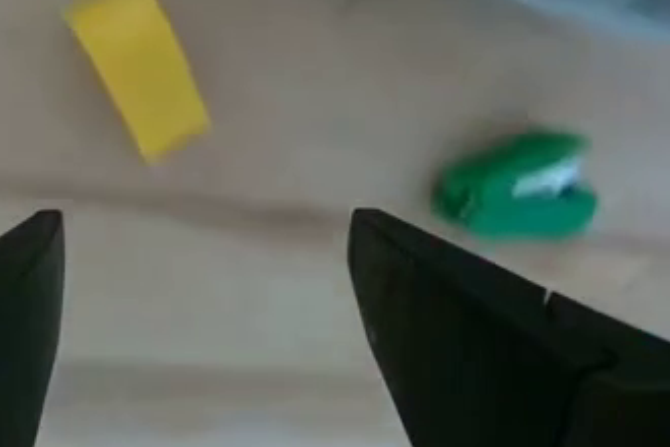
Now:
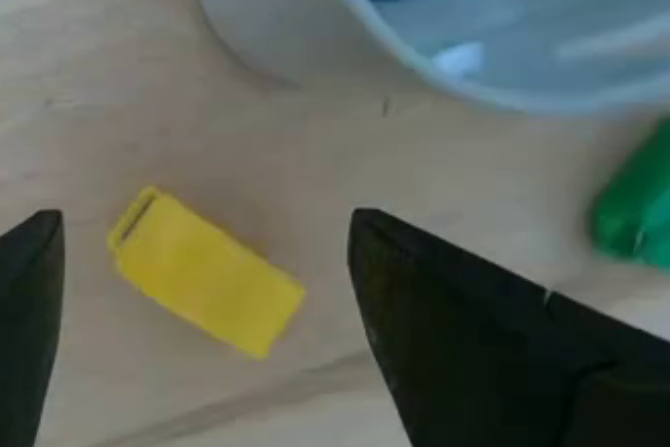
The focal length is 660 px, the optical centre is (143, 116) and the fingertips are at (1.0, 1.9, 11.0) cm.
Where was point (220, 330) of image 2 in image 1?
[133, 115]
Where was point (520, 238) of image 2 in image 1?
[379, 170]
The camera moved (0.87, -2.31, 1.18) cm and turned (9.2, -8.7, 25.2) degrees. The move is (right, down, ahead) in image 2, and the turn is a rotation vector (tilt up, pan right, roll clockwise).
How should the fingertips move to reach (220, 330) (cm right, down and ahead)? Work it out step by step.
Match in image 1: (133, 115)
Lens distortion: small
Without the rotation = (133, 115) rotated by (-9.2, 8.7, -25.2) degrees = (255, 201)
Parallax in y = 201 - 330 = -129 px
Pixels from centre = 201 - 116 = 85 px
Depth = (focal length * move down - pixels from centre * move ahead) / parallax = (660 * (-2.31) - 85 * 1.18) / (-129) = (-1524.6 - 100.3) / (-129) = -1624.9 / (-129) = 12.6 cm
Right of the camera = (x - centre x) * depth / focal length = (220 - 143) * 12.6 / 660 = 1.5 cm
Down from the camera = (y - centre y) * depth / focal length = (330 - 116) * 12.6 / 660 = 4.1 cm
From the fingertips = (right, down, depth) - fingertips = (1.5, 4.1, 12.6) - (1.0, 1.9, 11.0) = (0.5, 2.2, 1.6) cm
Would closing now pinch that exact spot? no
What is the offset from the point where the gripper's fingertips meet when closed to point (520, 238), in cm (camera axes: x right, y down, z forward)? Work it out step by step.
Match in image 1: (379, 170)
Lens distortion: small
Without the rotation = (379, 170) rotated by (-9.2, 8.7, -25.2) degrees = (525, 144)
Parallax in y = 144 - 238 = -94 px
Pixels from centre = 144 - 116 = 28 px
Depth = (focal length * move down - pixels from centre * move ahead) / parallax = (660 * (-2.31) - 28 * 1.18) / (-94) = (-1524.6 - 33.04) / (-94) = -1557.64 / (-94) = 16.6 cm
Right of the camera = (x - centre x) * depth / focal length = (520 - 143) * 16.6 / 660 = 9.5 cm
Down from the camera = (y - centre y) * depth / focal length = (238 - 116) * 16.6 / 660 = 3.1 cm
From the fingertips = (right, down, depth) - fingertips = (9.5, 3.1, 16.6) - (1.0, 1.9, 11.0) = (8.5, 1.2, 5.6) cm
Would closing now pinch that exact spot? no
